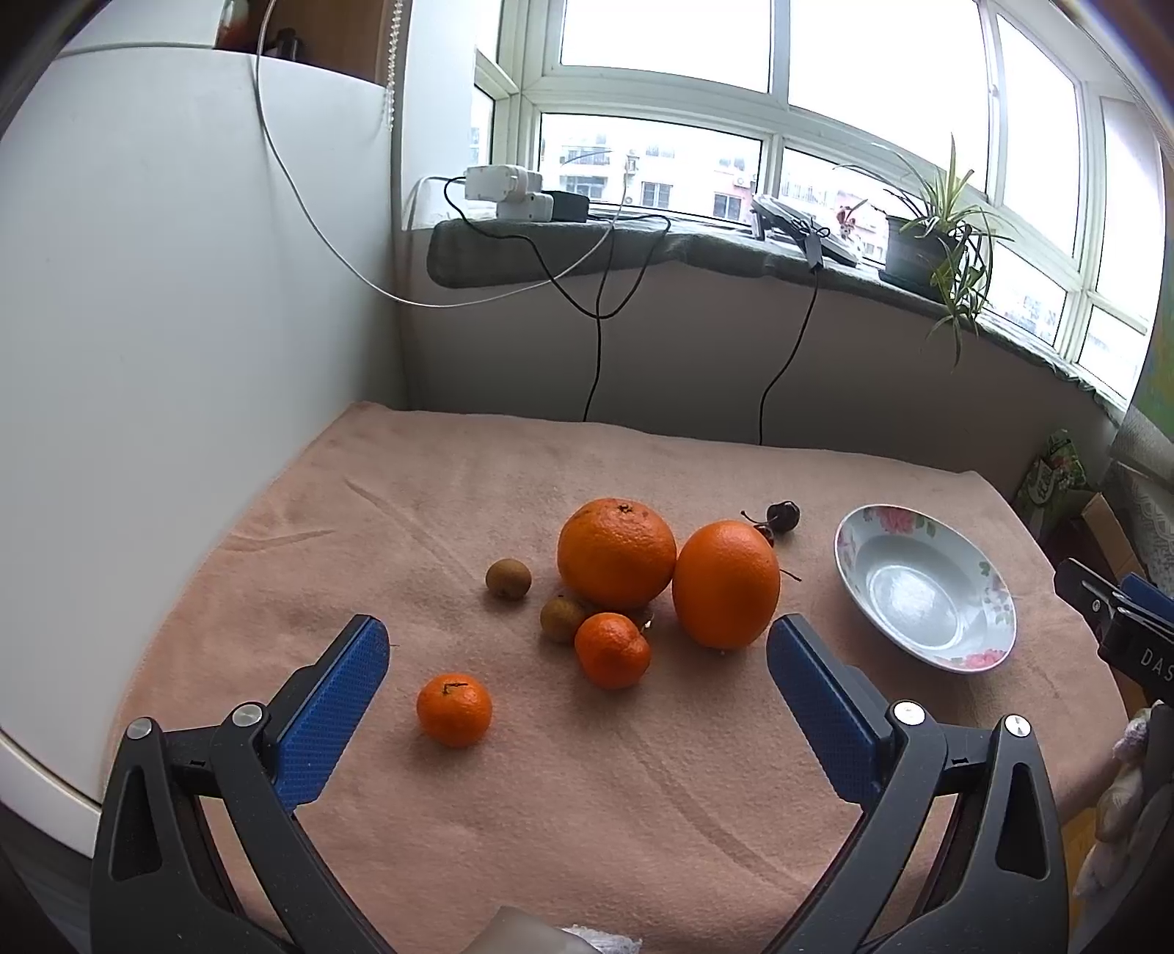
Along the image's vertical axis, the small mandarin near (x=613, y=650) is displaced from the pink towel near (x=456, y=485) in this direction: down.
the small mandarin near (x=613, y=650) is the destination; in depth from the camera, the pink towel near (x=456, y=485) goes closer
